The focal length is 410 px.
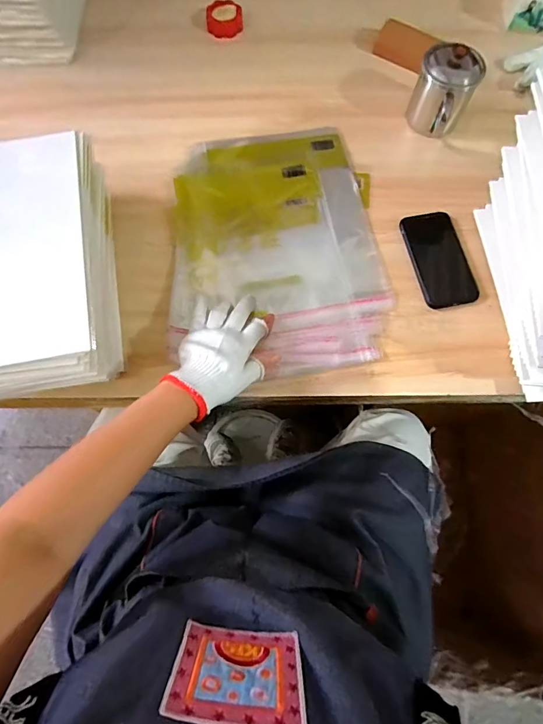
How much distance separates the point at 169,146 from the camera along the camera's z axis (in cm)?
64.1

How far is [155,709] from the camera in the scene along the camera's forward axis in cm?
22.2

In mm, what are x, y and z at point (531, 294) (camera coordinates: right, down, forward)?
(287, -75, 452)

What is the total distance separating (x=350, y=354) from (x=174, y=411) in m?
0.247

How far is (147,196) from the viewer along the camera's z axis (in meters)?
0.600

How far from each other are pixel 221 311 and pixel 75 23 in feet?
1.974

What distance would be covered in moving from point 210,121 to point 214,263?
26.4 cm

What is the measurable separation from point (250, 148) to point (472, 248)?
371mm

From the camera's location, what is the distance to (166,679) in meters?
0.242

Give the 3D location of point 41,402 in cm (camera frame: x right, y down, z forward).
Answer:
(-30.8, 5.4, 54.7)

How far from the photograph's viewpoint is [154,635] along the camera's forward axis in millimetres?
276

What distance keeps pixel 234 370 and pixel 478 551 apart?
3.487ft

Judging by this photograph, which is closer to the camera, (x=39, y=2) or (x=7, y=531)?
(x=7, y=531)

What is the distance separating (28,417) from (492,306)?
1.370 meters

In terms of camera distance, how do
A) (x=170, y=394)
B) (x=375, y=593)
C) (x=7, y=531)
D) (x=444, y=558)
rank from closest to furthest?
1. (x=7, y=531)
2. (x=170, y=394)
3. (x=375, y=593)
4. (x=444, y=558)

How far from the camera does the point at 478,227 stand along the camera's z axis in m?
0.598

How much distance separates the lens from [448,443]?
1.262 meters

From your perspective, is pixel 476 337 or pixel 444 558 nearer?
pixel 476 337

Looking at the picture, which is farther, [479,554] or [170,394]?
[479,554]

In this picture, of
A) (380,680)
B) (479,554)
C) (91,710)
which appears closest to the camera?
(91,710)

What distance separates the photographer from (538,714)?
3.988 feet

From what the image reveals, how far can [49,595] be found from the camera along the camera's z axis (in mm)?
309

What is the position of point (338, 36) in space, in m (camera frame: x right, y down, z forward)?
(0.116, -0.565, 0.710)
